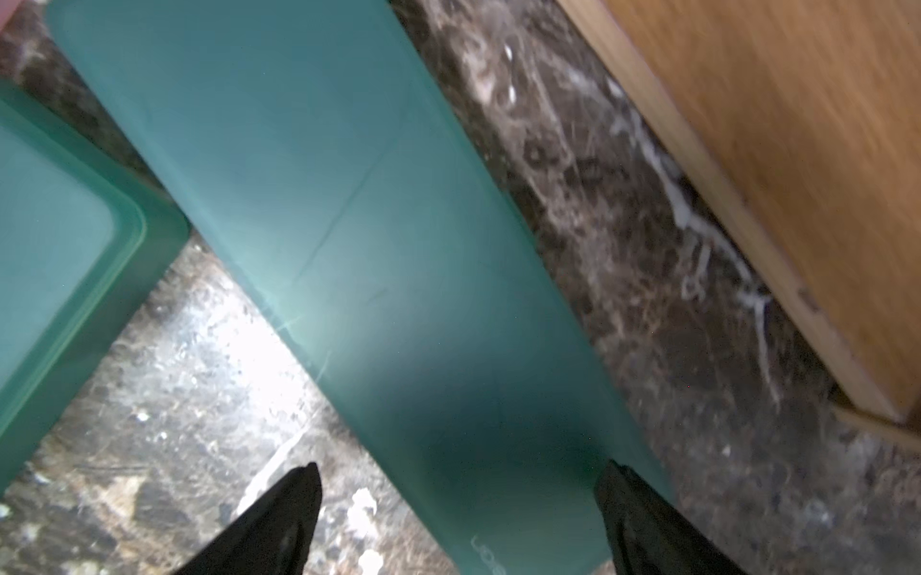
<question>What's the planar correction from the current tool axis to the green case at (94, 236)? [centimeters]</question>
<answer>Go 9.2 centimeters to the left and 6.3 centimeters up.</answer>
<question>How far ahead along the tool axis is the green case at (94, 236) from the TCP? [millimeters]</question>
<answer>That'd be 16 millimeters.</answer>
